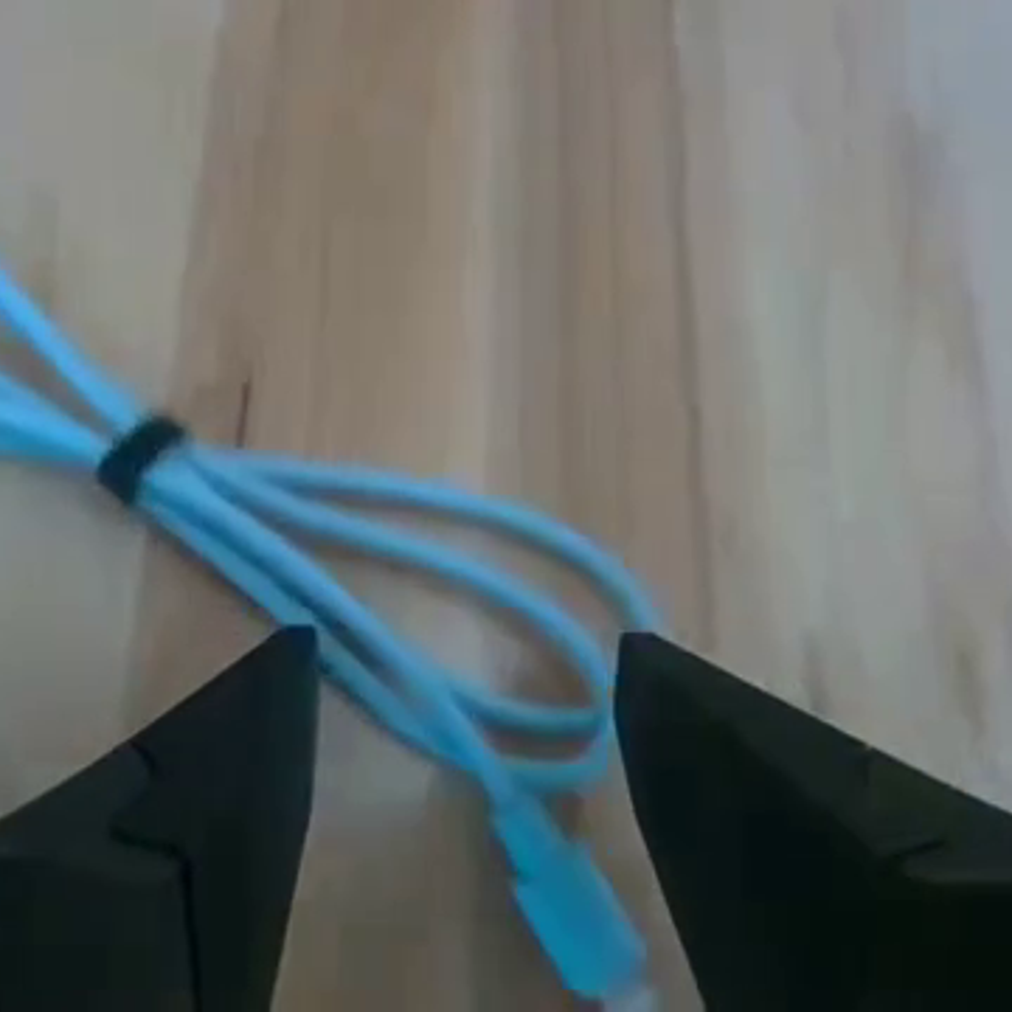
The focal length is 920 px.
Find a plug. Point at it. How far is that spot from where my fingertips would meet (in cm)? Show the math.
Where the fingertips would meet: pixel (472, 668), depth ≈ 10.9 cm
Plug: pixel (572, 912), depth ≈ 10.9 cm
Forward = object depth - fingertip depth = 10.9 - 10.9 = 0.0 cm
Right of the fingertips ≈ 1.2 cm
Down from the fingertips ≈ 2.9 cm
Straight-line distance = √(forward² + right² + down²) = √(0.0² + 1.2² + 2.9²) = 3.1 cm
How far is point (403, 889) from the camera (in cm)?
10.9
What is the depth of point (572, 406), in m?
0.13
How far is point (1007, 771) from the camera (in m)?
0.13
